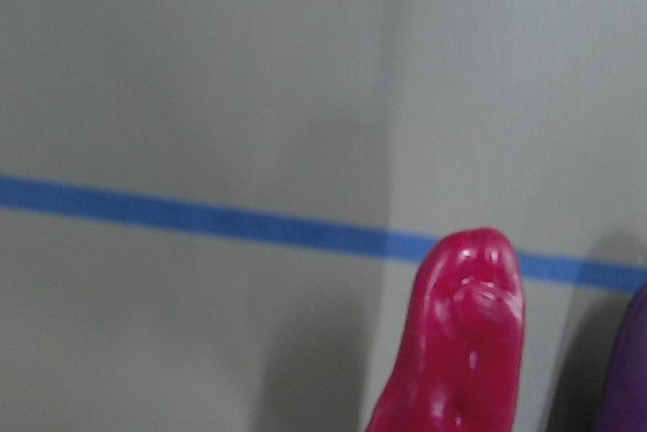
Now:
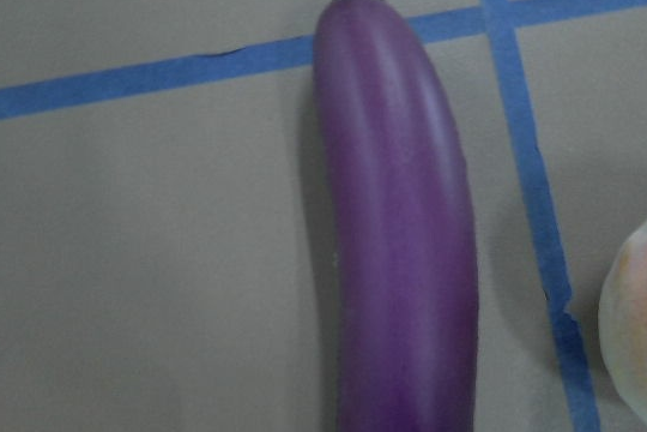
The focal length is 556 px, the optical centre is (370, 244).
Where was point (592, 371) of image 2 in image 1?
out of view
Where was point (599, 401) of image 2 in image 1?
out of view
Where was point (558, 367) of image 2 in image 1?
out of view
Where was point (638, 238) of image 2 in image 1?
out of view
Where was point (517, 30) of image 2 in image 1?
out of view
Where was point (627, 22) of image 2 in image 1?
out of view
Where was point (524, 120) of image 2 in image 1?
out of view
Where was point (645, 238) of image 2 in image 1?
out of view
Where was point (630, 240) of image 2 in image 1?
out of view
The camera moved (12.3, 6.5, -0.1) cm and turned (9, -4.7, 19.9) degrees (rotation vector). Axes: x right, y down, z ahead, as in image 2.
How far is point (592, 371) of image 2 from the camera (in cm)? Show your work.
Same point in image 1: out of view, so can't triangulate
Depth ≈ 18.7 cm
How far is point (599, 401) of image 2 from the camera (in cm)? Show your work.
Same point in image 1: out of view, so can't triangulate
Depth ≈ 18.7 cm
